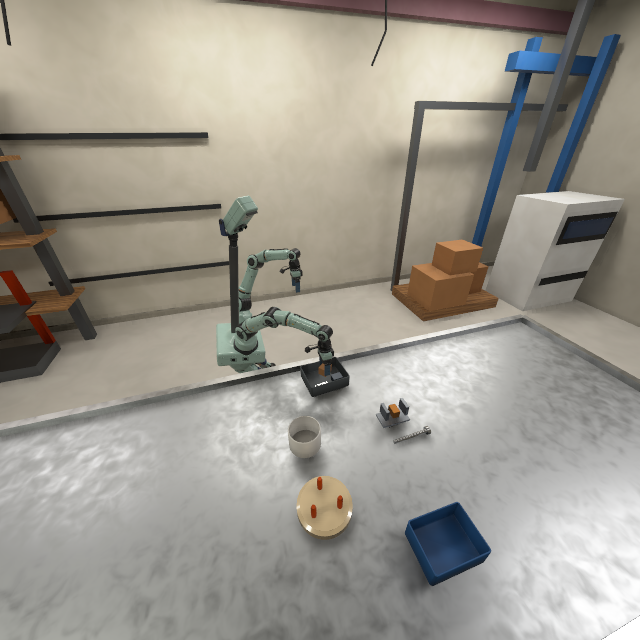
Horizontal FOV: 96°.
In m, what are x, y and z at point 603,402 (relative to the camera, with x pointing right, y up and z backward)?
(1.417, -0.412, -1.432)

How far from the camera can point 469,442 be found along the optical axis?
125.2 centimetres

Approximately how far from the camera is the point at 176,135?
2.911 meters

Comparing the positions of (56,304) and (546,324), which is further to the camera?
(546,324)

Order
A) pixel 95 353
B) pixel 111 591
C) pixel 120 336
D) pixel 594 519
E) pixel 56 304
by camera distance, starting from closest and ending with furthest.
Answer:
pixel 111 591 → pixel 594 519 → pixel 56 304 → pixel 95 353 → pixel 120 336

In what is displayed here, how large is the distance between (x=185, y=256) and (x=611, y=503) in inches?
157.47

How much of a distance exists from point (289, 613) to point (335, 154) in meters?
3.925

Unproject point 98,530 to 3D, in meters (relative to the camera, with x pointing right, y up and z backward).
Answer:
(-0.760, -0.723, -0.984)

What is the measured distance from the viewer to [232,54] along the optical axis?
2.769m

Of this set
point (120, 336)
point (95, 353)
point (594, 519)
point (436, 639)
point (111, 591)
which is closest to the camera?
point (436, 639)

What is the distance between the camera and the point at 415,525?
37.76 inches

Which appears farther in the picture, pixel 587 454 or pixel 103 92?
pixel 103 92

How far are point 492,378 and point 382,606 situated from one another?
1.196m

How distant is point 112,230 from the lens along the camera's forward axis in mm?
3201

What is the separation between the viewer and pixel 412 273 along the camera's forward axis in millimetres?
3788

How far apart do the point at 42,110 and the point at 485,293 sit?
5.223 metres

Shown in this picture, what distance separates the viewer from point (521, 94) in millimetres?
3409

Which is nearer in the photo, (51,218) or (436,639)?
(436,639)

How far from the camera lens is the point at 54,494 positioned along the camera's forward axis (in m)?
1.086

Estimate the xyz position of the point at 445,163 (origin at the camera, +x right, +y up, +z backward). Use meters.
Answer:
(1.743, 2.173, -3.979)

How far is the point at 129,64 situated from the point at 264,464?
140.43 inches

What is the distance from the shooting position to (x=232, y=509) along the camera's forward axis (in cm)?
103.5

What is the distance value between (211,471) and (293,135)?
3437mm
